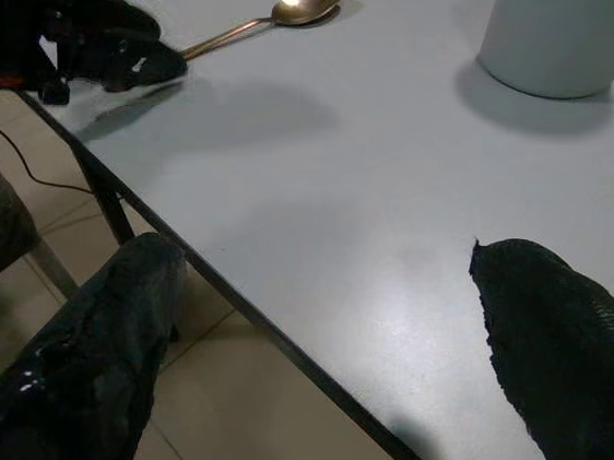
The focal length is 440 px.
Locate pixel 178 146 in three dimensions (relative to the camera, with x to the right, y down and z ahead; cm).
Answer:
(-7.2, -4.6, 24.4)

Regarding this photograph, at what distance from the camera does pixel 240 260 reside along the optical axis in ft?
0.67

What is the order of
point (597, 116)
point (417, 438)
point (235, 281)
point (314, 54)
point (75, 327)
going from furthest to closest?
point (314, 54) > point (597, 116) > point (235, 281) > point (417, 438) > point (75, 327)

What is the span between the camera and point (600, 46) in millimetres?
230

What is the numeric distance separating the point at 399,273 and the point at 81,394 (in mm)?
150

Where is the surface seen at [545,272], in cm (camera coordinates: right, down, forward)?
(4.2, 0.8, 7.9)

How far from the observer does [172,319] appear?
3.70 inches

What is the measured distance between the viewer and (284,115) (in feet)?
0.83

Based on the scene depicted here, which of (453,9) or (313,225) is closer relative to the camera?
(313,225)

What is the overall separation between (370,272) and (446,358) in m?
0.05

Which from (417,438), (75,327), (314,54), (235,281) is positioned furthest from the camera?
(314,54)

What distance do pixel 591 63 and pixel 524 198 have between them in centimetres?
9.3

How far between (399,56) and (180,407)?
0.73 meters

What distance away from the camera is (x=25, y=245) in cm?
68.2

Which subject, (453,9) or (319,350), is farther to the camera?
(453,9)

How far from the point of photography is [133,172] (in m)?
0.24

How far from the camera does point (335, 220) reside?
0.21m

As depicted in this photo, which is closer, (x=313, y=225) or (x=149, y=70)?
(x=313, y=225)

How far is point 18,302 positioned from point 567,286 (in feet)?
3.49

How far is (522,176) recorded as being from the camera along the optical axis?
218mm

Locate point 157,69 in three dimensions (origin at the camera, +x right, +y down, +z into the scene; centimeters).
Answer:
(-9.1, -9.7, 26.3)

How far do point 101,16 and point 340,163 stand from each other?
15.1 cm

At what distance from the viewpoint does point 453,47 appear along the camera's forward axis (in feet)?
0.93
